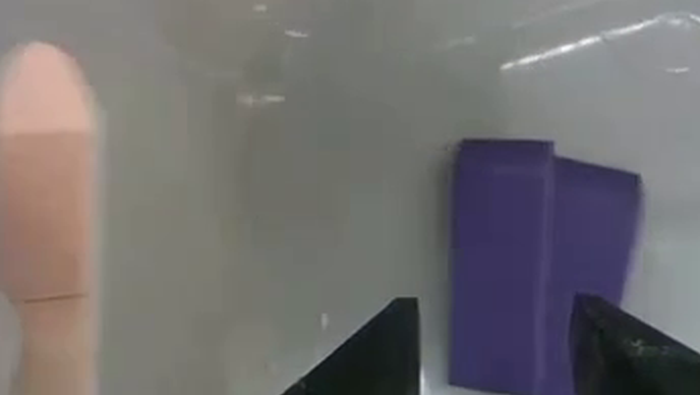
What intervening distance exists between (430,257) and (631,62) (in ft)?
0.184

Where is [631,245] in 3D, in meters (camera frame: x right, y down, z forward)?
(0.055, 0.009, 0.123)

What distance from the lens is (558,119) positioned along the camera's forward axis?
12.9 centimetres

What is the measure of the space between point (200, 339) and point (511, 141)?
0.071 meters

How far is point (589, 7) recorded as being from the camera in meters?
0.126

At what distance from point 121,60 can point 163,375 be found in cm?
5.6

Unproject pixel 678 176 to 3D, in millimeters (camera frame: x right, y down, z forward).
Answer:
(67, -4, 127)

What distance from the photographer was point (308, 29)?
13.3 cm

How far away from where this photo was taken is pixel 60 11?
0.085 meters

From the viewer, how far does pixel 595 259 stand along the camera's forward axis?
12.2cm

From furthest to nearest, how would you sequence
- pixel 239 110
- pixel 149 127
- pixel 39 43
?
pixel 239 110
pixel 149 127
pixel 39 43

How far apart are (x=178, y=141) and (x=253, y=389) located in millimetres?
55

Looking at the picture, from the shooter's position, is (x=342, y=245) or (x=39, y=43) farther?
(x=342, y=245)

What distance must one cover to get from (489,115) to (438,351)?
49 millimetres

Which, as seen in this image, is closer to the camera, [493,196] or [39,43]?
[39,43]

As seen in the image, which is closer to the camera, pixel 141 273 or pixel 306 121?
pixel 141 273

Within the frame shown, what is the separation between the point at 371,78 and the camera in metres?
0.133

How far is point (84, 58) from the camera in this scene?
0.091 meters

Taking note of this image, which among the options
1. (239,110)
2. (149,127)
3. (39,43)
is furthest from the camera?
(239,110)

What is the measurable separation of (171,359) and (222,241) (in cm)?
2.4

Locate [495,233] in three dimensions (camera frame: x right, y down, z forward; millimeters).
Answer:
(27, 7, 121)

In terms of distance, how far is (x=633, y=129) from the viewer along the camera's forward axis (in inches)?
5.02

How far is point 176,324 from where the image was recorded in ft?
0.410
